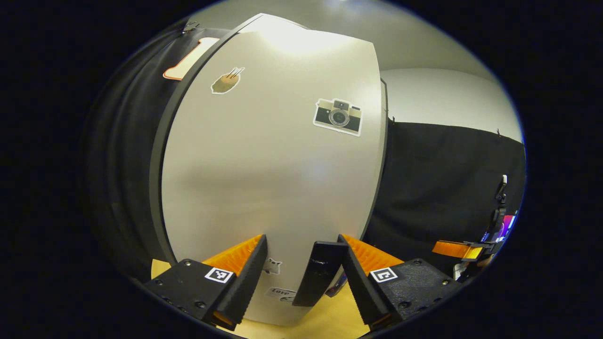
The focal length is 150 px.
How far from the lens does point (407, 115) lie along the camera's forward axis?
148.0 cm

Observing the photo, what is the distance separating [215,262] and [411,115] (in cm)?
221.4

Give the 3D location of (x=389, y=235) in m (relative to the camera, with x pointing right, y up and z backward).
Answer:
(0.432, -0.349, -0.581)

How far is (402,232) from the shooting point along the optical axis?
0.550 m

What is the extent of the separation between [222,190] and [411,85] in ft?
8.219

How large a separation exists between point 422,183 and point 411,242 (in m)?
0.404

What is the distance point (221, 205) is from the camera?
13.1 cm

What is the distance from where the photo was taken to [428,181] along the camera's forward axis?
2.192 ft

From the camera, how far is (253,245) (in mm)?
123

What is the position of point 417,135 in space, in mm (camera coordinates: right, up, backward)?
(1012, 362, -983)

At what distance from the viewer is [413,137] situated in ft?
3.342

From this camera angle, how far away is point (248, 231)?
13.5cm

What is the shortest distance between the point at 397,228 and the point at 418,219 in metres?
0.123

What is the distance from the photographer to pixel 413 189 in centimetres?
65.0

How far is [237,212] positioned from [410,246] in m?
0.744

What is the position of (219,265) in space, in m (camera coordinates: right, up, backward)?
(-0.059, -0.077, -0.077)

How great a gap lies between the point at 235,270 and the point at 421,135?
4.748 feet

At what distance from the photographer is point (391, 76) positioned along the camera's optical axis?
1.553m
